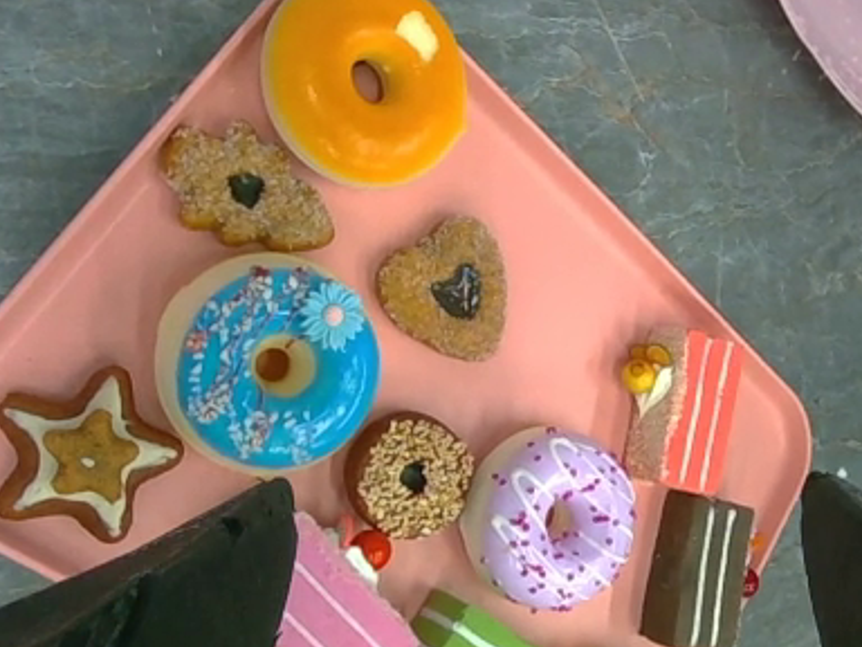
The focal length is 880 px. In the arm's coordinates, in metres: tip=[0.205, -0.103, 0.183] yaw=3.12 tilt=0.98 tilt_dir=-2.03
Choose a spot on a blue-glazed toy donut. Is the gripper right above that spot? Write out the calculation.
Blue-glazed toy donut: at (266, 356)
Where the gripper would land: (299, 446)
Offset right in the image ≈ -0.006 m
Offset up in the image ≈ 0.029 m
Image right, in the arm's axes = (cos(yaw), sin(yaw)) = (cos(3.12), sin(3.12)) = (-1.000, 0.022)
Image up, in the arm's axes = (-sin(yaw), cos(yaw)) = (-0.022, -1.000)
Move = offset right * image right + offset up * image up = -0.006 * (-1.000, 0.022) + 0.029 * (-0.022, -1.000) = (0.005, -0.029) m
New position = tip + move = (0.205, -0.103) + (0.005, -0.029) = (0.210, -0.132) m
Distance to move = sqrt(0.005^2 + (-0.029)^2) = 0.029 m
Lined up (within 0.02 m)? 0.029 >= 0.02, so no
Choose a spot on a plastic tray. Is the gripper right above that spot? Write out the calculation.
Plastic tray: at (591, 284)
Where the gripper would land: (299, 446)
Offset right in the image ≈ 0.131 m
Offset up in the image ≈ 0.060 m
Image right, in the arm's axes = (cos(yaw), sin(yaw)) = (cos(3.12), sin(3.12)) = (-1.000, 0.022)
Image up, in the arm's axes = (-sin(yaw), cos(yaw)) = (-0.022, -1.000)
Move = offset right * image right + offset up * image up = 0.131 * (-1.000, 0.022) + 0.060 * (-0.022, -1.000) = (-0.132, -0.057) m
New position = tip + move = (0.205, -0.103) + (-0.132, -0.057) = (0.073, -0.160) m
Distance to move = sqrt((-0.132)^2 + (-0.057)^2) = 0.144 m
Lined up (within 0.02 m)? 0.144 >= 0.02, so no
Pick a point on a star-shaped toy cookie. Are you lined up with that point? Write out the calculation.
Star-shaped toy cookie: at (86, 450)
Where the gripper would land: (299, 446)
Offset right in the image ≈ -0.057 m
Offset up in the image ≈ 0.001 m
Image right, in the arm's axes = (cos(yaw), sin(yaw)) = (cos(3.12), sin(3.12)) = (-1.000, 0.022)
Image up, in the arm's axes = (-sin(yaw), cos(yaw)) = (-0.022, -1.000)
Move = offset right * image right + offset up * image up = -0.057 * (-1.000, 0.022) + 0.001 * (-0.022, -1.000) = (0.057, -0.002) m
New position = tip + move = (0.205, -0.103) + (0.057, -0.002) = (0.262, -0.105) m
Distance to move = sqrt(0.057^2 + (-0.002)^2) = 0.057 m
Lined up (within 0.02 m)? 0.057 >= 0.02, so no
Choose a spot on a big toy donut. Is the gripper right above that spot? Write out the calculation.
Big toy donut: at (546, 524)
Where the gripper would land: (299, 446)
Offset right in the image ≈ 0.098 m
Offset up in the image ≈ -0.035 m
Image right, in the arm's axes = (cos(yaw), sin(yaw)) = (cos(3.12), sin(3.12)) = (-1.000, 0.022)
Image up, in the arm's axes = (-sin(yaw), cos(yaw)) = (-0.022, -1.000)
Move = offset right * image right + offset up * image up = 0.098 * (-1.000, 0.022) + (-0.035) * (-0.022, -1.000) = (-0.097, 0.037) m
New position = tip + move = (0.205, -0.103) + (-0.097, 0.037) = (0.108, -0.066) m
Distance to move = sqrt((-0.097)^2 + 0.037^2) = 0.104 m
Lined up (within 0.02 m)? 0.104 >= 0.02, so no
